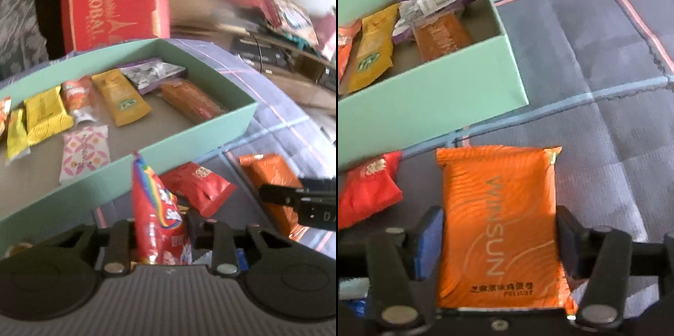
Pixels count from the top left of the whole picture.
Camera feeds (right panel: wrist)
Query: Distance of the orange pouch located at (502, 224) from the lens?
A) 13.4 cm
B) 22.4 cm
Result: A)
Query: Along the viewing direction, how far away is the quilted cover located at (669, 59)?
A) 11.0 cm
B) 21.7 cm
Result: B)
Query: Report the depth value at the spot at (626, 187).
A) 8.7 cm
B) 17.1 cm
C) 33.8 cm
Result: B)
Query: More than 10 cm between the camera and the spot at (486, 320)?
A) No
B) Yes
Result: A)
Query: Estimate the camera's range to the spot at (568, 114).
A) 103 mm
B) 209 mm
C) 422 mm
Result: B)
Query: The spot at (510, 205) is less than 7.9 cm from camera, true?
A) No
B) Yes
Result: A)
